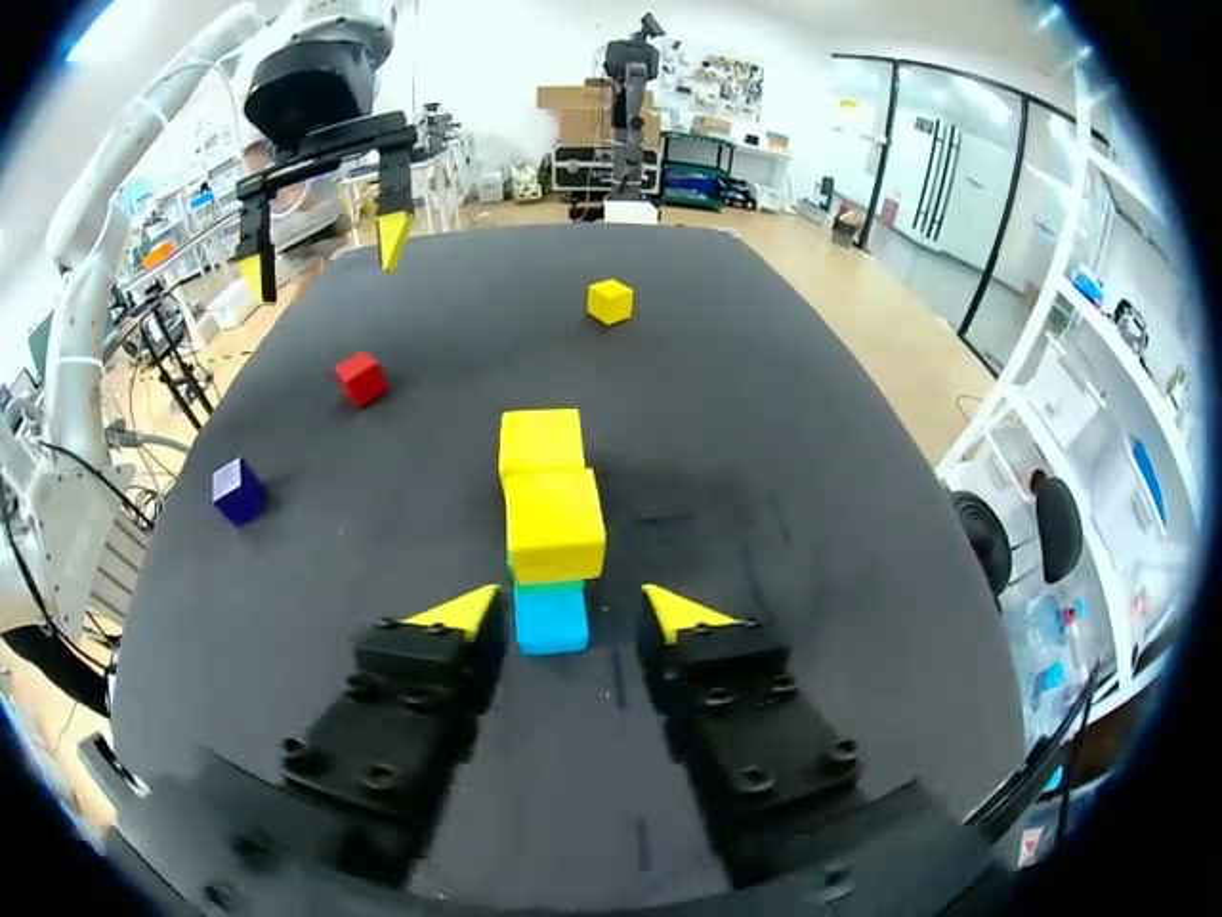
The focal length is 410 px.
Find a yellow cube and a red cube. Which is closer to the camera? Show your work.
Yellow cube: at (554, 514), depth ≈ 12.6 cm
Red cube: at (363, 377), depth ≈ 27.5 cm
Compare the depths: 12.6 < 27.5
Closer to the camera: yellow cube
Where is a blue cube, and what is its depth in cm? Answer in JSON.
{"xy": [548, 612], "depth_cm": 16.1}
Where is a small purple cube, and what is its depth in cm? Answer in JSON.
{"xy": [239, 495], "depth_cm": 19.6}
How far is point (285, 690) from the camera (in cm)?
14.1
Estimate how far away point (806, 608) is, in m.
0.187
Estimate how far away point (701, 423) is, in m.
0.280
